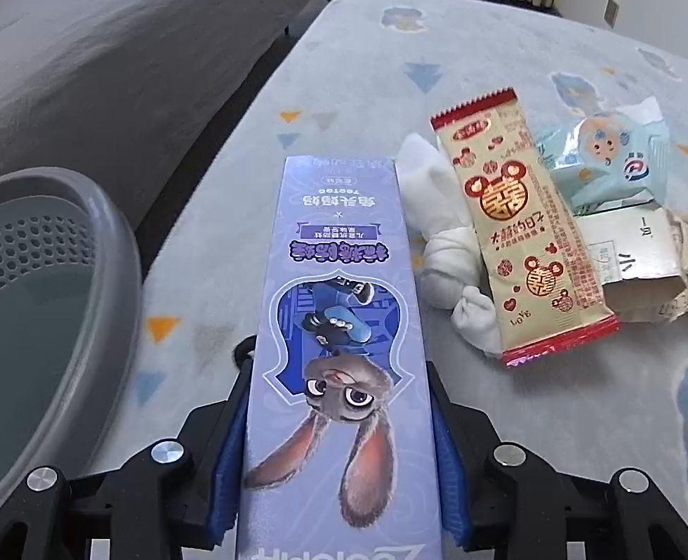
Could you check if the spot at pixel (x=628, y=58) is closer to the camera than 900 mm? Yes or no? yes
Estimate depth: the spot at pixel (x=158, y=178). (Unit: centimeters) The depth is 62.8 cm.
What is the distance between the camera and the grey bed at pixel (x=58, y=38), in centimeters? 41.4 cm.
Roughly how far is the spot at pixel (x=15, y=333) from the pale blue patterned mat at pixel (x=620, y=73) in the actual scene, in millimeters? ~671 mm
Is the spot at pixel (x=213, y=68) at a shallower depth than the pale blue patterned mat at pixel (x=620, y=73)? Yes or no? no
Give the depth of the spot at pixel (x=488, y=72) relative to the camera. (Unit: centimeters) Roughly 33.7 cm from the viewpoint.
